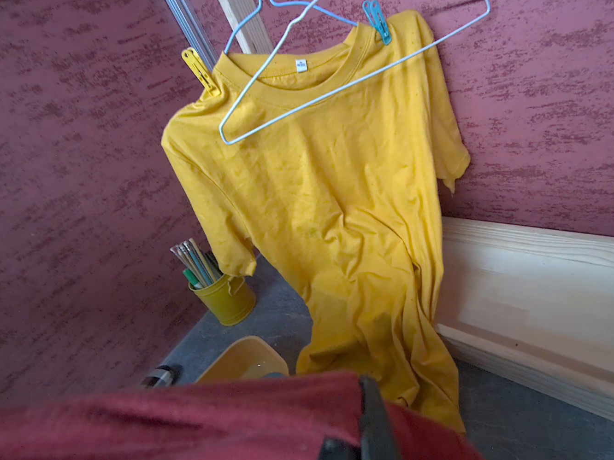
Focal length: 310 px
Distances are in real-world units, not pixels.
| dist the point at (513, 28) to the point at (204, 135) | 17 inches |
| the point at (103, 131) depth from viewpoint | 27 inches |
| distance to the point at (225, 298) minus distance to the point at (322, 235) | 6 inches |
| distance from camera to the point at (204, 135) | 18 inches |
